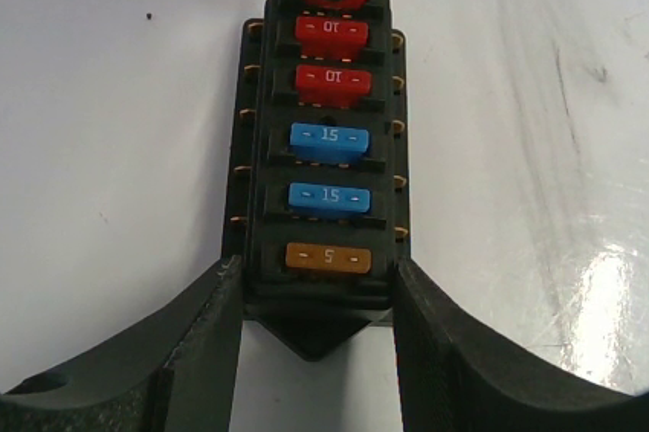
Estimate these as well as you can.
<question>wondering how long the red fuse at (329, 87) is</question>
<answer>around 0.019 m</answer>
